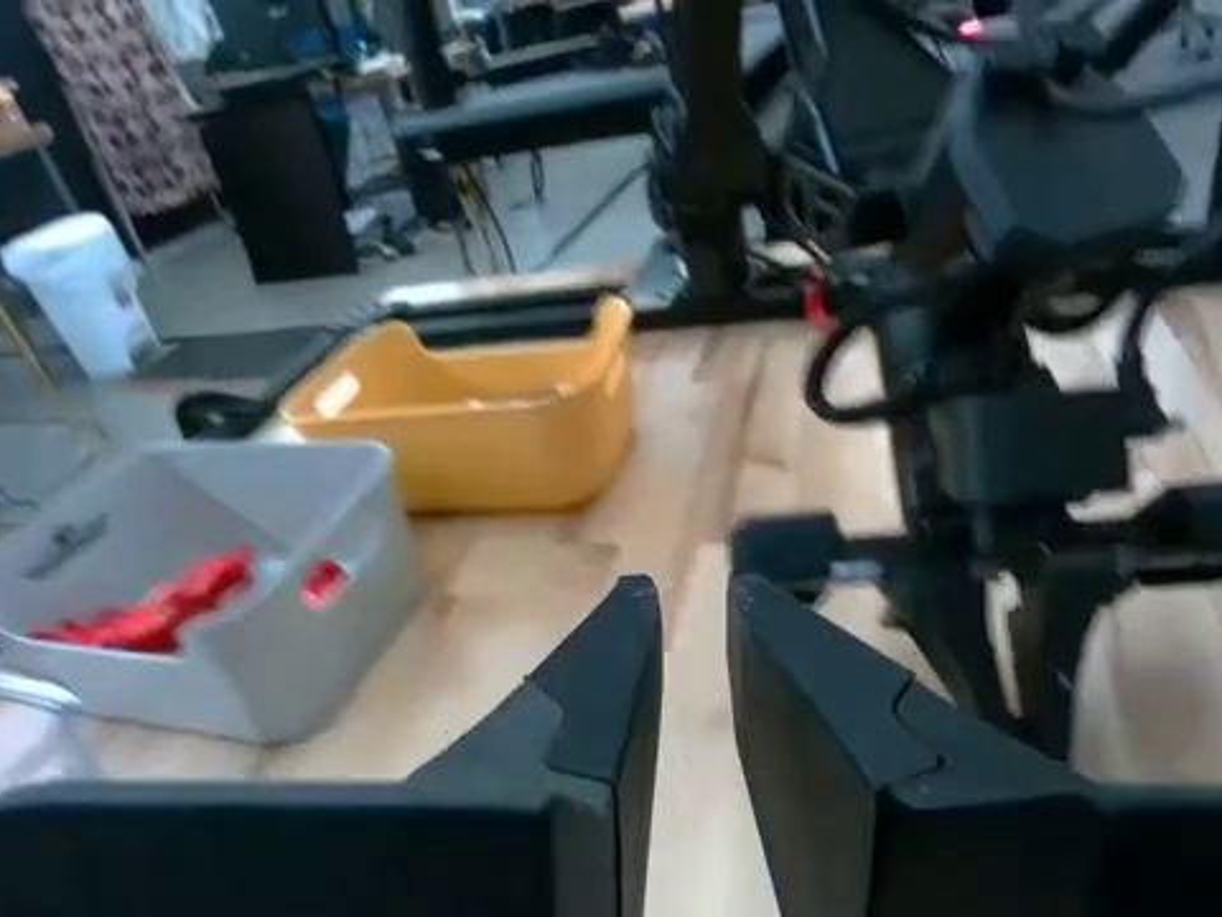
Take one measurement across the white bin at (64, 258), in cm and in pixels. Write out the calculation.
Physical size ≈ 42.1 cm
Edge pixels: (52, 320), (131, 260)
Apparent size = sqrt((131 - 52)^2 + (320 - 260)^2) = 99 px
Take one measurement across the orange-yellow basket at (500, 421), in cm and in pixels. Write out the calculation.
Physical size ≈ 19.5 cm
Edge pixels: (301, 434), (630, 398)
Apparent size = sqrt((630 - 301)^2 + (434 - 398)^2) = 331 px
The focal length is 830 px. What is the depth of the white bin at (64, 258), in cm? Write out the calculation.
Depth = focal length * physical size / apparent size = 830 * 42.1 / 99 = 353.0 cm
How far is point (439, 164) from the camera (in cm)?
108.7
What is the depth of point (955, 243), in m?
0.247
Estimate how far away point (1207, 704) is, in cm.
29.4
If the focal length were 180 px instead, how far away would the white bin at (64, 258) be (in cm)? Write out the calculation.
Depth = focal length * physical size / apparent size = 180 * 42.1 / 99 = 76.5 cm
